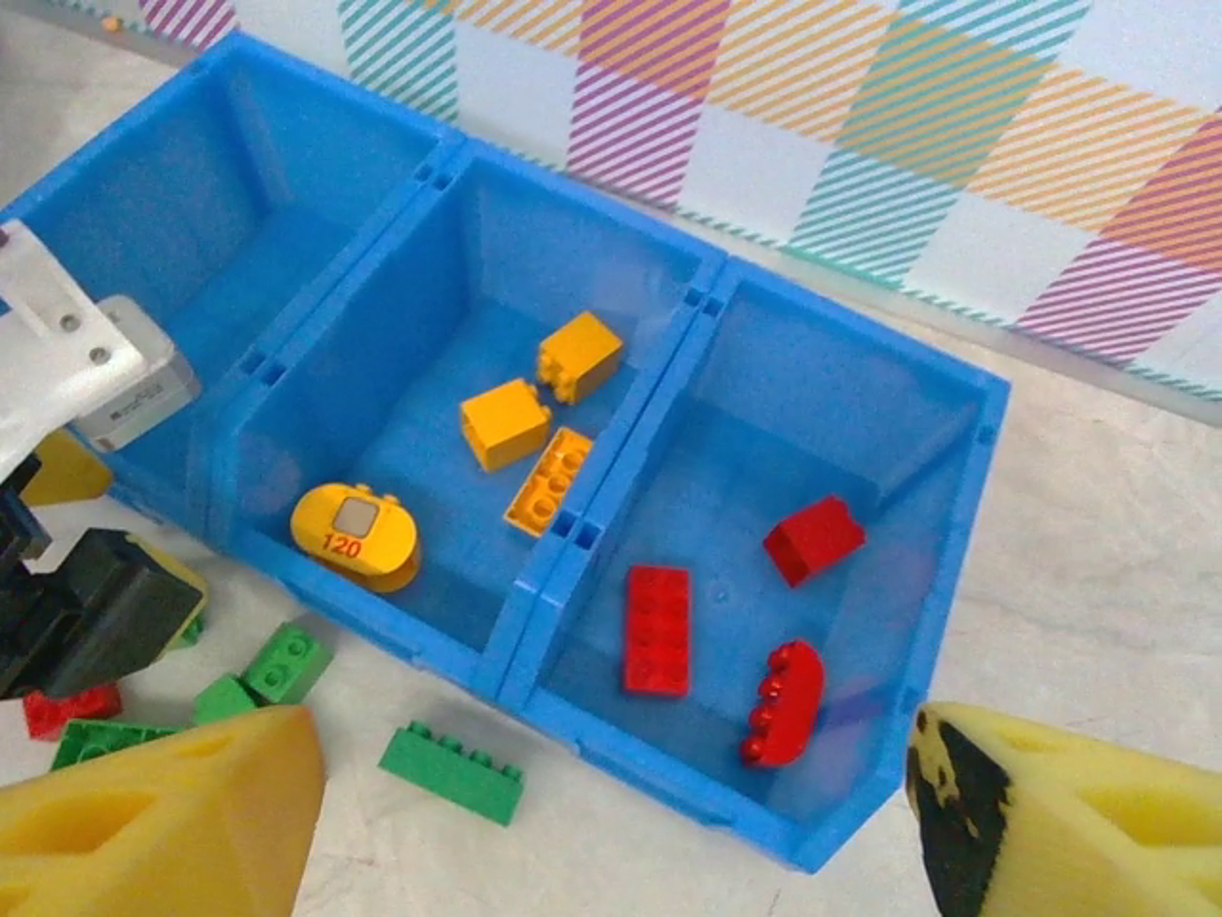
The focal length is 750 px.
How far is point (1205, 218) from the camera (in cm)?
44.0
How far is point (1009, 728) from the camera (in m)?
0.08
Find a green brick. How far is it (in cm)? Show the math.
Position in the image: (426, 759)
Opposite edges: (392, 741), (518, 800)
Span in pixels = √((518 - 392)² + (800 - 741)²) = 139 px
Physical span ≈ 6.2 cm
Distance = focal length · physical span / span in pixels = 750 · 6.2 / 139 = 33.5 cm
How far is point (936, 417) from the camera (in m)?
0.39
